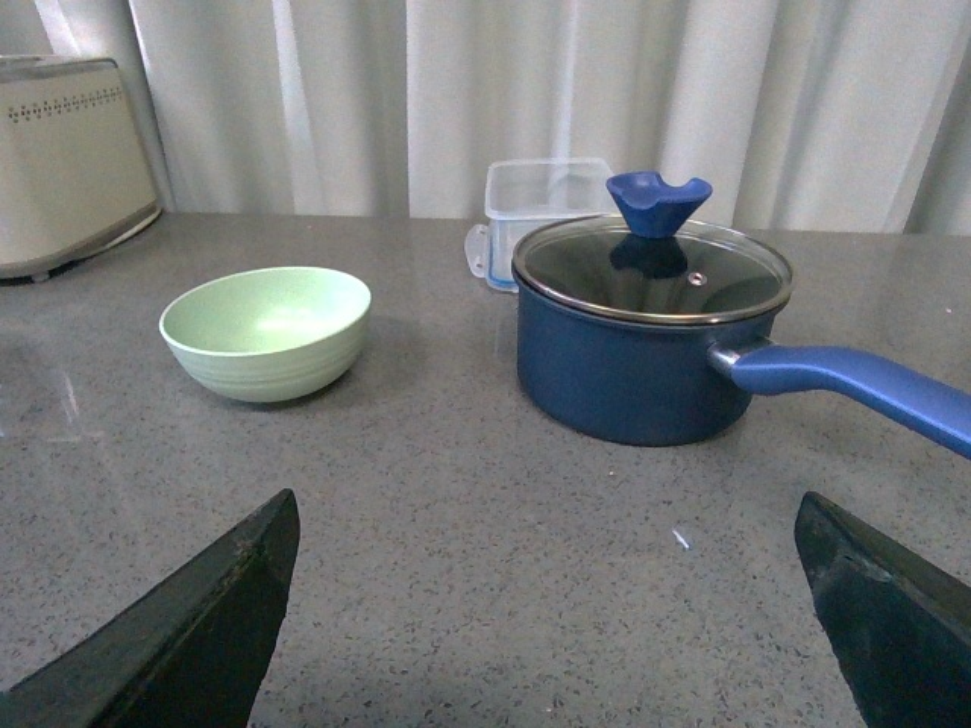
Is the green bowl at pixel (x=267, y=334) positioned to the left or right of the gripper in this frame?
left
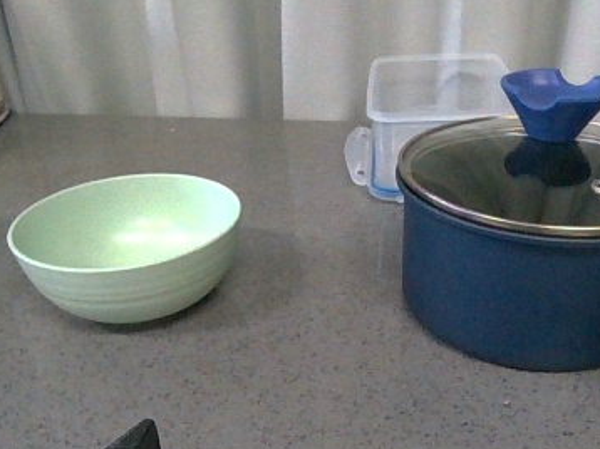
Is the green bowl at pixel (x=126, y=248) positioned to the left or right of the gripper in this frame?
left
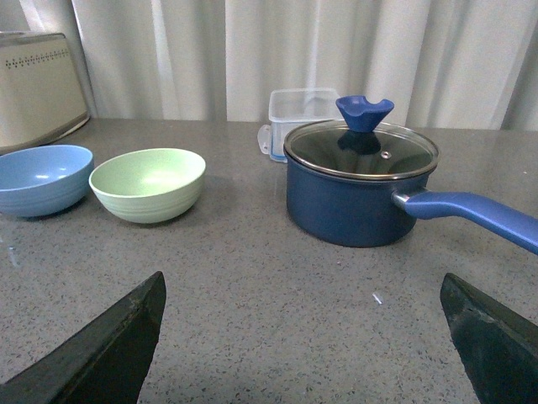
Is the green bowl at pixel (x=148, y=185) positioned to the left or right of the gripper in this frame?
left
